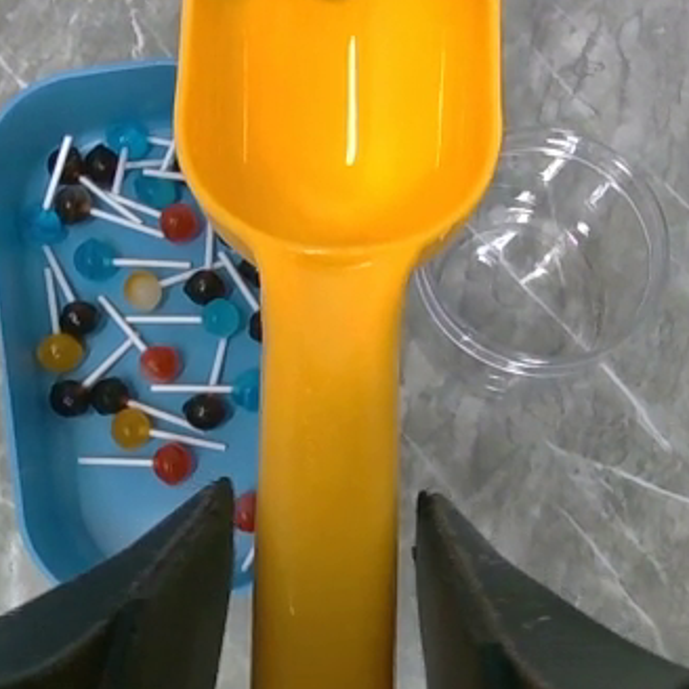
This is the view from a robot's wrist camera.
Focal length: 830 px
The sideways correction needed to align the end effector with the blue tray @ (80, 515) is 9 centimeters left.
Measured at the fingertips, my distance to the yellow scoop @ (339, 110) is 8 centimeters.
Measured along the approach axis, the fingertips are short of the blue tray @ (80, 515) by 8 centimeters.
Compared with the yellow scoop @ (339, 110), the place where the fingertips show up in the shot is lower.
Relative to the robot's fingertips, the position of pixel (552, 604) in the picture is lower.
